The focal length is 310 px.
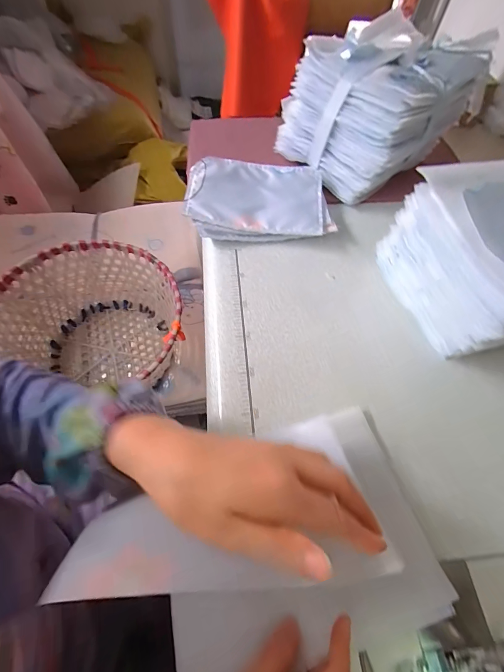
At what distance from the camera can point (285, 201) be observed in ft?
1.598

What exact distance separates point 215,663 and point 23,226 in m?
1.259

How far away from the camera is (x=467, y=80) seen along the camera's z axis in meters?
0.456

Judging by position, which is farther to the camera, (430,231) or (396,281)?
(396,281)

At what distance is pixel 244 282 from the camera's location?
1.450 feet

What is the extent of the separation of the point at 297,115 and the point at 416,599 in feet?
2.055

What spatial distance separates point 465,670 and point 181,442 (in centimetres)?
29.9

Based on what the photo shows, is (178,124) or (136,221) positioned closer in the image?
(136,221)

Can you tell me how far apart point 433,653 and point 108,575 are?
0.278 meters

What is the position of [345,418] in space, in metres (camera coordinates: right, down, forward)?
(0.105, 0.092, 0.347)

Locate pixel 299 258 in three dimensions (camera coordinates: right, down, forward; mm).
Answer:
(70, -116, 460)

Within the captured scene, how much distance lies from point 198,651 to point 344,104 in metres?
0.626

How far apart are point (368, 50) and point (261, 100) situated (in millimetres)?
656

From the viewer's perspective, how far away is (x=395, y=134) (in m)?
0.421

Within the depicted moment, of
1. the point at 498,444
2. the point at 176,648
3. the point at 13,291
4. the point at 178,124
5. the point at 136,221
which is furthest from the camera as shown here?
the point at 178,124

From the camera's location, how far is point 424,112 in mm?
429

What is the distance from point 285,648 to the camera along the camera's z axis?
0.781 ft

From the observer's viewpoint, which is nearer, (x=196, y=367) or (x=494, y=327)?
(x=494, y=327)

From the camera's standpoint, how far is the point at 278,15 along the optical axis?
0.720 metres

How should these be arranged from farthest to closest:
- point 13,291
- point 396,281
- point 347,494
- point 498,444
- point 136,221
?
point 136,221 → point 13,291 → point 396,281 → point 498,444 → point 347,494

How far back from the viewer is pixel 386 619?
0.852 ft

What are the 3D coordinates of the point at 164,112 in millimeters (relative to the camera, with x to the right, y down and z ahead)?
(-471, -1210, 1672)

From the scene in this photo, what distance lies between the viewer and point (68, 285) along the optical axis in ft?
2.724
